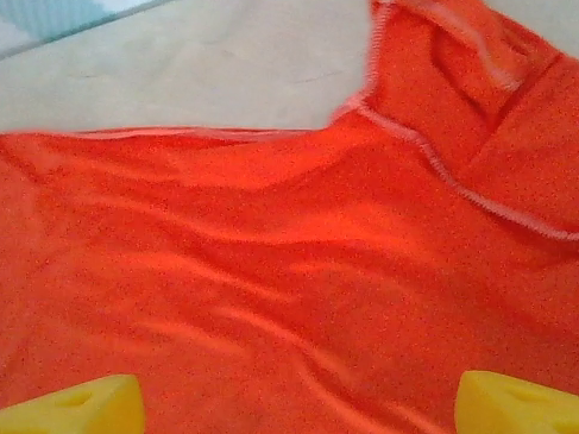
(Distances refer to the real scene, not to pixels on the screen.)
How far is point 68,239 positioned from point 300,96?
0.703 ft

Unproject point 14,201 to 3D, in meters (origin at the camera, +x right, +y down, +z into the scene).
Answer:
(-0.234, -0.013, 0.396)

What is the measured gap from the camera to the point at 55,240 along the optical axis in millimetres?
372

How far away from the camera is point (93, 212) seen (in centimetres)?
35.9

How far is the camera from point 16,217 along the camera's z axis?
0.393m

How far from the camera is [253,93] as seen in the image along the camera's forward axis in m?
0.318

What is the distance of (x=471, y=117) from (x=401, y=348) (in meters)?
0.130

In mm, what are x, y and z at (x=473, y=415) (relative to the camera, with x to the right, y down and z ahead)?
(34, 36, 85)

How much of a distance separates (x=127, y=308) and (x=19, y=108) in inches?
8.77

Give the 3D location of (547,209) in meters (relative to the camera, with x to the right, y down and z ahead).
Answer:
(0.126, -0.003, 0.227)

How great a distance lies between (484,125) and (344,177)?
81 mm

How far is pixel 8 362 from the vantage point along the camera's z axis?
377 millimetres

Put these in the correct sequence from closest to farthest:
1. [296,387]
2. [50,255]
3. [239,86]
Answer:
[296,387] → [239,86] → [50,255]

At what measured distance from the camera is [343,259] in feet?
0.890

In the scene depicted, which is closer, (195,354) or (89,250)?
(195,354)

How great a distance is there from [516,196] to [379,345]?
0.347 ft

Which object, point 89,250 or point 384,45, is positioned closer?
point 384,45

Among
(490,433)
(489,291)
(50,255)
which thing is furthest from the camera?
(50,255)

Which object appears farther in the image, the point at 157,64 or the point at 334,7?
the point at 157,64

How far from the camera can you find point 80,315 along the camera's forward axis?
1.155 feet

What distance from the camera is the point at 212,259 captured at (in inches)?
12.16

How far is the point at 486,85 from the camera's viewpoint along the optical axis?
0.243 metres

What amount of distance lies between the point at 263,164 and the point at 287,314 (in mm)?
96
